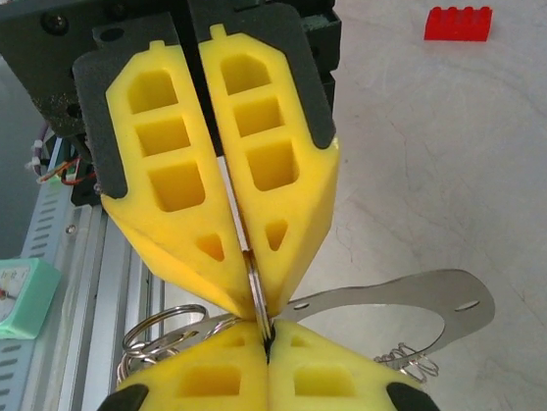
Assuming x increases rightward, does the teal clock have a larger x-coordinate than the image's centre pixel?
A. no
B. yes

A

Counting pixel rows from the top of the image, which of the red block at (457, 23) or the flat metal tag at (413, 300) has the higher row index?
A. the red block
B. the flat metal tag

B

A rangefinder aimed at the flat metal tag at (413, 300) accidentally measured the red block at (457, 23) instead. Is the resulting reading for the flat metal tag at (413, 300) too low or too high?
A. too high
B. too low

A

If a printed copy of the photo were rotated by 180 degrees once, where would the red block at (457, 23) be, right or left?
A. left
B. right

A

Printed on a clear overhead transparency and flipped over, which side of the teal clock would the red block at (457, 23) show up on, right or left?
A. right
B. left

B

Pushing the flat metal tag at (413, 300) from its left side in the image, would it travel toward the edge or the middle of the photo?
A. the middle
B. the edge

B

